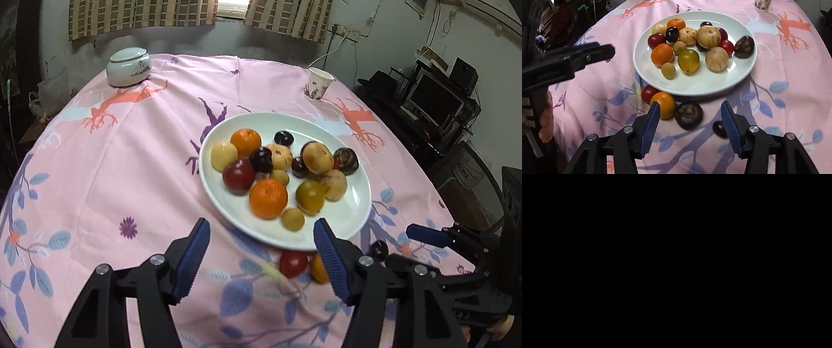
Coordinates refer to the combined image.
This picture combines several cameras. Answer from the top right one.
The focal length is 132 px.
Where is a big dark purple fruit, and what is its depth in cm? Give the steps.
Position in the image: (688, 115)
Opposite edges: (679, 104), (698, 125)
Span in pixels = √((698 - 679)² + (125 - 104)²) = 28 px
True span ≈ 4.1 cm
Distance from the camera = focal length × true span / span in pixels = 132 × 4.1 / 28 = 19.3 cm
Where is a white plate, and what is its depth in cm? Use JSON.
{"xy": [710, 82], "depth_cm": 22.4}
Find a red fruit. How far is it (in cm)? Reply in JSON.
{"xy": [648, 93], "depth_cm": 20.1}
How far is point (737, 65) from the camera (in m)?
0.239
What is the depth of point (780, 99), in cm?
18.8
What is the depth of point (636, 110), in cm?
20.4
